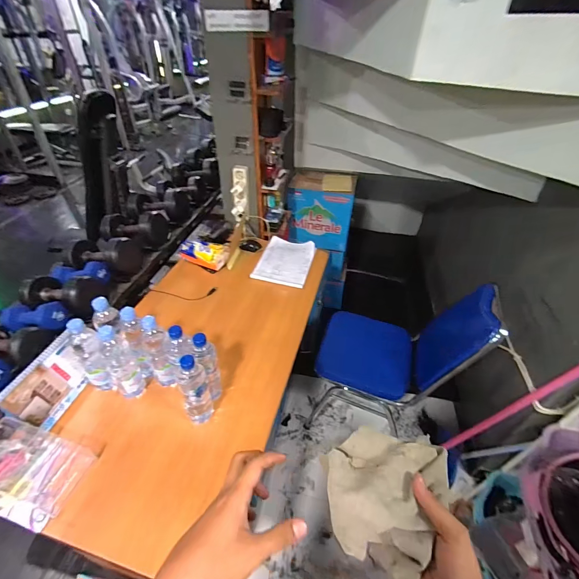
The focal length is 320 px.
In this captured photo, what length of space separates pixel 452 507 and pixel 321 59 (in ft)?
6.696

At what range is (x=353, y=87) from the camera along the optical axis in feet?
5.169

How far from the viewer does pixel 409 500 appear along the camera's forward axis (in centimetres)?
34.2

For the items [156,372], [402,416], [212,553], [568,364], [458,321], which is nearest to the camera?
[212,553]

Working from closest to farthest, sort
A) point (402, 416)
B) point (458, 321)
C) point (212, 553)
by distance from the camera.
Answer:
point (212, 553) → point (458, 321) → point (402, 416)

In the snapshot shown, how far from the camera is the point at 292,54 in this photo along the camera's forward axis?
1.750 m

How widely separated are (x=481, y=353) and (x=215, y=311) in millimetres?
933

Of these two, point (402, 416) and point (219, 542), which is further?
point (402, 416)

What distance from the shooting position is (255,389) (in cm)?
94.0

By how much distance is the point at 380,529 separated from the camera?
328 mm

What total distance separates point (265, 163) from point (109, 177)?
106.3 cm

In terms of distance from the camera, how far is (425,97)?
1392 mm

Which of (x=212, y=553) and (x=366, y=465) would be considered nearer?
(x=212, y=553)

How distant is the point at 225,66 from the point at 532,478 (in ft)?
5.249

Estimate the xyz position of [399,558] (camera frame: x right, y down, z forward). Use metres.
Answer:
(0.113, 0.278, 0.329)

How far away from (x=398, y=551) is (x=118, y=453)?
720 millimetres

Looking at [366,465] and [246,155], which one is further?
[246,155]

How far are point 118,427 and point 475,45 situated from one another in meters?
1.256

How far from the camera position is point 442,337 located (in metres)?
1.463

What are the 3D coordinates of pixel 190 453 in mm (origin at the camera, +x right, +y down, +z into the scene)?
(-247, 408, 797)

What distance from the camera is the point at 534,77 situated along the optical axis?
742 millimetres

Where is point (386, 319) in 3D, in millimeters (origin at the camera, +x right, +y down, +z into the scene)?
(791, 246, 2617)

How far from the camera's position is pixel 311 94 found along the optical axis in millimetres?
1784
